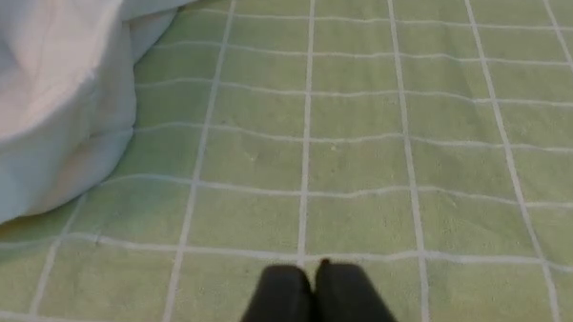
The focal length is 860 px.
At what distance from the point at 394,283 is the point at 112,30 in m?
0.163

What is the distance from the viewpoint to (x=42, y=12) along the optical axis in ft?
1.393

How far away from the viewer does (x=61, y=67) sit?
37.7 cm

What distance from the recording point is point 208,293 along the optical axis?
12.70 inches

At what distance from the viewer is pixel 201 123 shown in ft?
1.334

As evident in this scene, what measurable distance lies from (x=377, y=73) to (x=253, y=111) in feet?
0.248

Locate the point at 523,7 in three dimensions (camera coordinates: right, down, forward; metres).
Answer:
(0.144, -0.093, 0.523)

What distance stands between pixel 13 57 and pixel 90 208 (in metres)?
0.123

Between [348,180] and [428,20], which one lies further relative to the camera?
[428,20]

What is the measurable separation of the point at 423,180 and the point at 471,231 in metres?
0.035

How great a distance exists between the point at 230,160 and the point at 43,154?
0.089 meters

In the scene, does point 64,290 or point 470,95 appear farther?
point 470,95

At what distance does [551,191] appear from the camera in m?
0.383

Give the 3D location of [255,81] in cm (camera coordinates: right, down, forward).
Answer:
(-1.6, -4.1, 44.1)

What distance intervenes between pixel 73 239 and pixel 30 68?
4.55 inches

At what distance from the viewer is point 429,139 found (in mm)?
408

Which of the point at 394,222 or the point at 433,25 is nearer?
the point at 394,222

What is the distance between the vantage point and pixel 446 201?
37.2cm

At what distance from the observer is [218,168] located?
38.1cm

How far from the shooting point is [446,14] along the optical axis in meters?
0.510

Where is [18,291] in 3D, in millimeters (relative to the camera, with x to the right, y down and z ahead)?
(-97, 47, 316)
